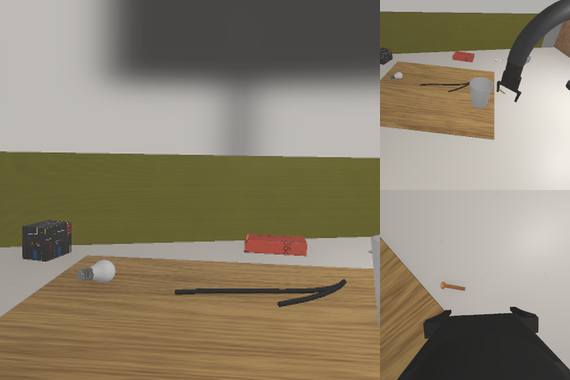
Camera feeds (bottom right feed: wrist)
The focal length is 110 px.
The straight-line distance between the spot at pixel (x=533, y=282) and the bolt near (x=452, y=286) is 12.1 centimetres.
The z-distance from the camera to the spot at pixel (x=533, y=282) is 16.1 centimetres.
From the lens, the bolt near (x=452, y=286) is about 16.1 centimetres away.
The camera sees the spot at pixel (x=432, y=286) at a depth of 16.9 centimetres.
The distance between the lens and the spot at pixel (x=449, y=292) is 16.9 centimetres.
